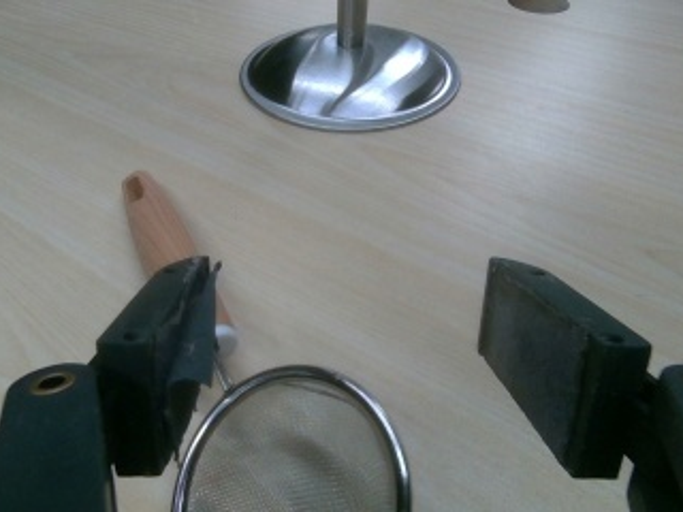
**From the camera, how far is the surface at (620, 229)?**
Close to 22.6cm.

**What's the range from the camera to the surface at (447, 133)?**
That's 27.3cm.

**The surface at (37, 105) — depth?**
28.9cm or so.

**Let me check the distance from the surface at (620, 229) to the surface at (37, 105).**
My estimate is 34.7cm.

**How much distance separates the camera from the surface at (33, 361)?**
Around 17.2cm.

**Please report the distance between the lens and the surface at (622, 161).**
The depth is 25.9cm.

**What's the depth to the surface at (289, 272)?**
The surface at (289, 272) sits about 20.4cm away.

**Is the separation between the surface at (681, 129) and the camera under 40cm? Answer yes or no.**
yes

